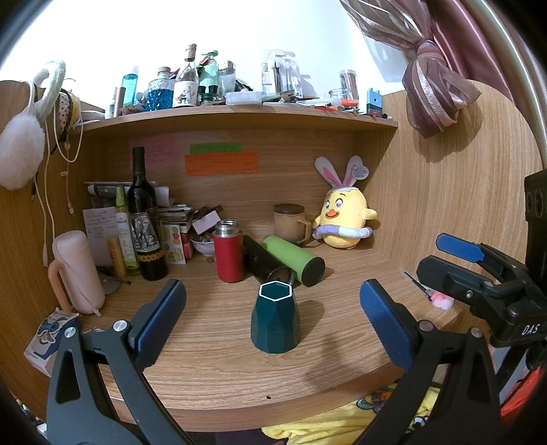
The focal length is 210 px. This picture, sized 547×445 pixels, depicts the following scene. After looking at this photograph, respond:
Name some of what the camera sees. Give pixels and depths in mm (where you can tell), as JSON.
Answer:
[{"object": "lidded brown mug", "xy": [291, 223], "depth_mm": 573}, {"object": "pink bottle", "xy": [77, 272]}, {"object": "green tumbler", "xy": [295, 260], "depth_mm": 429}, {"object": "round dark lid", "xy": [281, 276], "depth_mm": 401}, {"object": "wooden desk", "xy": [219, 370], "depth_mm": 221}, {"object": "wine bottle", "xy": [145, 223], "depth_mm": 381}]

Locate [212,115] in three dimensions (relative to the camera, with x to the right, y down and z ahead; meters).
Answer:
(-0.117, -0.204, 0.355)

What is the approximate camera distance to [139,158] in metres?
0.360

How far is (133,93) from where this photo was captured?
1.179ft

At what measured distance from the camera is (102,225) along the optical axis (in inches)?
14.82

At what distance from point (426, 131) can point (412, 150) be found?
0.114 meters

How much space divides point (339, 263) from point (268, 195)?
0.289 metres

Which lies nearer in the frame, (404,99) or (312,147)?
(404,99)

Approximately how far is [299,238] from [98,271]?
0.576 metres

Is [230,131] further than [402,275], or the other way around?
[230,131]

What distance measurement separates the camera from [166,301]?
8.3 cm

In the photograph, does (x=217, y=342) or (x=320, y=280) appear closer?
(x=217, y=342)

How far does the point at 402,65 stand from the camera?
38.4cm

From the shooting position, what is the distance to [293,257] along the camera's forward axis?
438 mm

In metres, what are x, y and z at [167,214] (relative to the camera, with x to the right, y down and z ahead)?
(-0.256, -0.018, 0.462)

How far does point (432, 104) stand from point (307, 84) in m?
0.453

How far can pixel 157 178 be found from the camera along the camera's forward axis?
53.7cm

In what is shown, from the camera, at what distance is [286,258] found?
44.9cm
